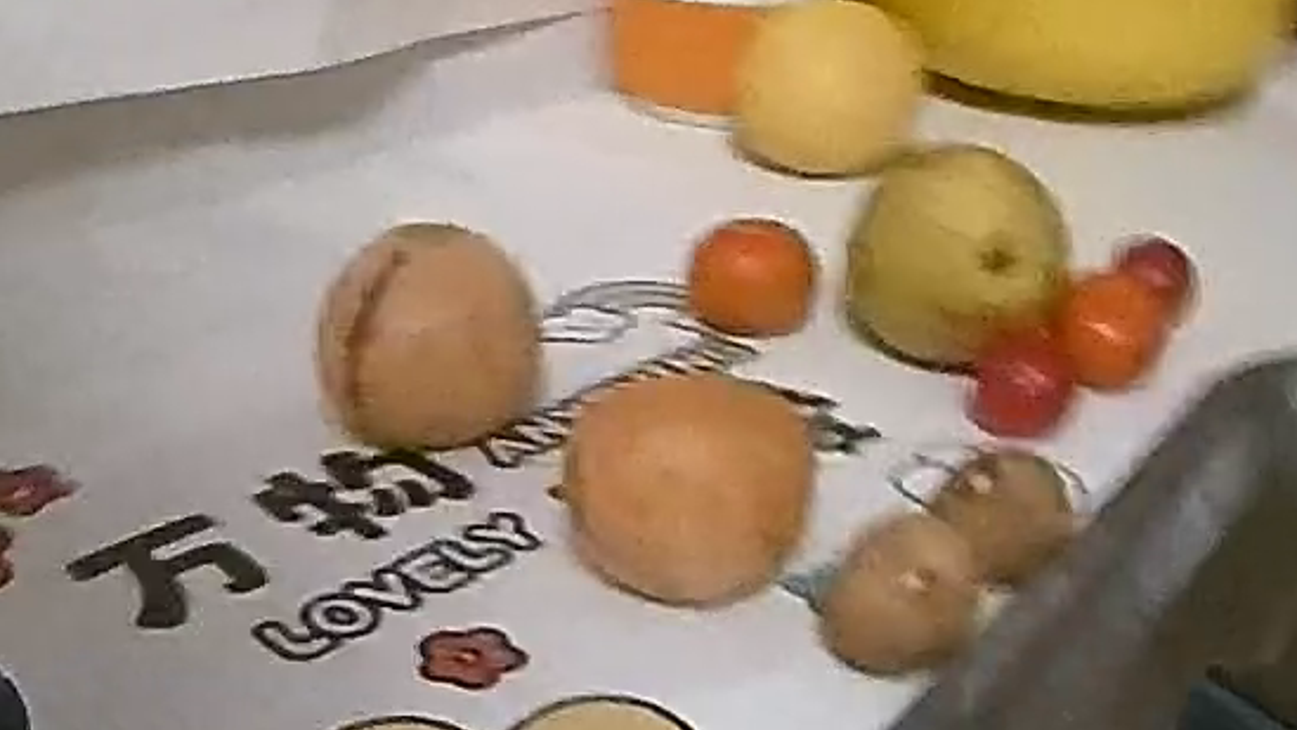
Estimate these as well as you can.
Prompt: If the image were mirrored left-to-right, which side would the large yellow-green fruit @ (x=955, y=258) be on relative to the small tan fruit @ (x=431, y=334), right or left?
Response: Left

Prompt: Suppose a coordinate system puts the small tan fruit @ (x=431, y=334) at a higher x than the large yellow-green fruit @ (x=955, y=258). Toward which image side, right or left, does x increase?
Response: Left

